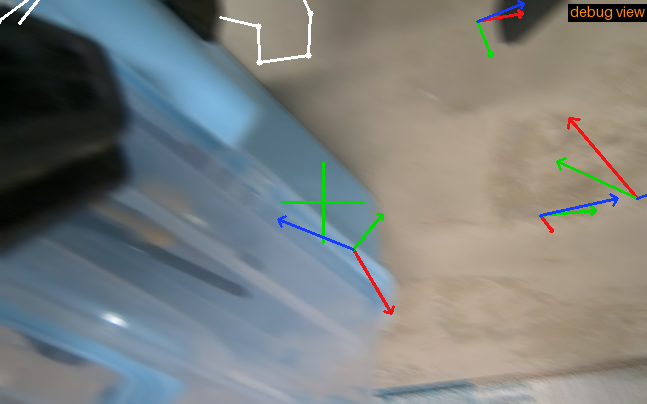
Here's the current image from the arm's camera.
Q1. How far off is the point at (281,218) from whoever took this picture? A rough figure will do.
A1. 12 centimeters

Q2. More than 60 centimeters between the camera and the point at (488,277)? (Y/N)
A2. N

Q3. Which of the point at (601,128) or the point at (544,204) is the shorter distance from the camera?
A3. the point at (601,128)

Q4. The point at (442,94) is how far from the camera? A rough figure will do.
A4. 16 centimeters

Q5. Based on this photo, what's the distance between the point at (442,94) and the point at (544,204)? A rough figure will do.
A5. 11 centimeters

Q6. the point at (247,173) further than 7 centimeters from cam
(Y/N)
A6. Y

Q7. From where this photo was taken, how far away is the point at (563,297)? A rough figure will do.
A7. 24 centimeters

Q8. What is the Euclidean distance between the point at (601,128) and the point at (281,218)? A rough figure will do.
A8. 19 centimeters

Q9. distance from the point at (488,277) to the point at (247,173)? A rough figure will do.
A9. 22 centimeters

